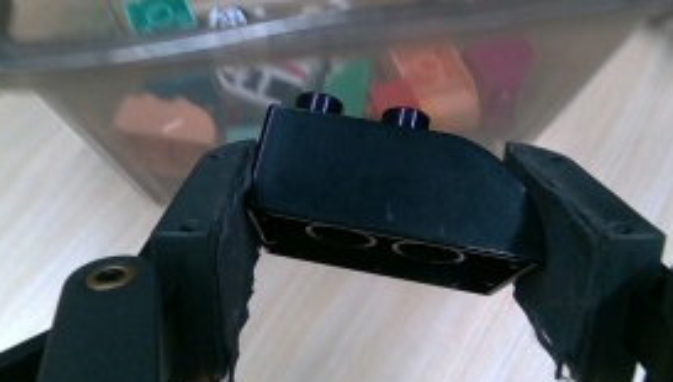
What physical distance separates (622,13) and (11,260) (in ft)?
0.84

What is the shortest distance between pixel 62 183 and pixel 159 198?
0.06 metres

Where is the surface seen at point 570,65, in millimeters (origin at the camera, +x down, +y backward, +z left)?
(-44, -185, -82)

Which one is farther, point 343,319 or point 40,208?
point 40,208

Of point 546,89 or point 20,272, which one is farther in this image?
point 20,272

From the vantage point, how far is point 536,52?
17.2 cm

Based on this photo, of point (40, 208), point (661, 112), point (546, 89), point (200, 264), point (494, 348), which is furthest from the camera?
point (661, 112)

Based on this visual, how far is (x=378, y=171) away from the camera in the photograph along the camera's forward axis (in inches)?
3.42

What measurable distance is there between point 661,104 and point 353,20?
0.23 m

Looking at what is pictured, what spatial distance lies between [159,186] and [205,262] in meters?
0.16

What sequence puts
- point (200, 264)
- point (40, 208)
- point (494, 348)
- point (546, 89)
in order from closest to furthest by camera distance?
1. point (200, 264)
2. point (546, 89)
3. point (494, 348)
4. point (40, 208)

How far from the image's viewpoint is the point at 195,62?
0.437 ft

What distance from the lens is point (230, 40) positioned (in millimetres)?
132

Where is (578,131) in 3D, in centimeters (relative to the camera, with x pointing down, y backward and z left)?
(-3.1, -27.5, -12.5)

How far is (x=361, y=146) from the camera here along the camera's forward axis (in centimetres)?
8.9

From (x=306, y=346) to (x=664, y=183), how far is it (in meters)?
0.19

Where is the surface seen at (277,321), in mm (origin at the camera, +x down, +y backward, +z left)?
(55, -231, 25)

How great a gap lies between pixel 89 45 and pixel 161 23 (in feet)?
0.49

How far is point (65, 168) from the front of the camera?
26.1cm

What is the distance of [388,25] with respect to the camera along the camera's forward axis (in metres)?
0.13

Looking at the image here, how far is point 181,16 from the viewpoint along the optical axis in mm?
272

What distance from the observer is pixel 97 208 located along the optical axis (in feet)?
0.83

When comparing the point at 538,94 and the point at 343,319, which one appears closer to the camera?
the point at 538,94
